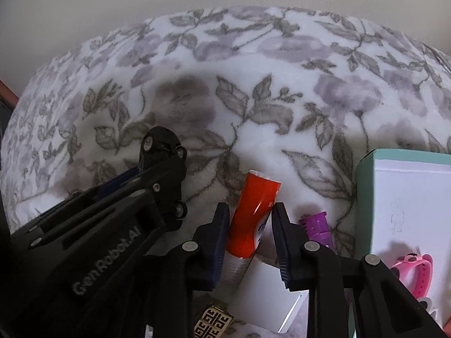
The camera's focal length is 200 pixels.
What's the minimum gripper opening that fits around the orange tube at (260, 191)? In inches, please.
0.7 in
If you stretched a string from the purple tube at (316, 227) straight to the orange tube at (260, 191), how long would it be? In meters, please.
approx 0.049 m
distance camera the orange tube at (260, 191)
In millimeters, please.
It's about 107 mm away.
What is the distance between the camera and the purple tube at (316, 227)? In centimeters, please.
Its depth is about 12.2 cm.
